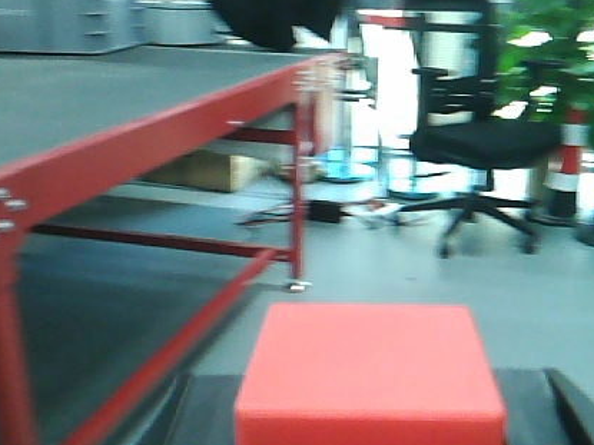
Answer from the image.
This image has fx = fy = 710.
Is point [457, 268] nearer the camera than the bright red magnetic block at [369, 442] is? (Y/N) N
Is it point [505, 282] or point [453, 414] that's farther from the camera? point [505, 282]
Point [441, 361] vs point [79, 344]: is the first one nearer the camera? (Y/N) Y
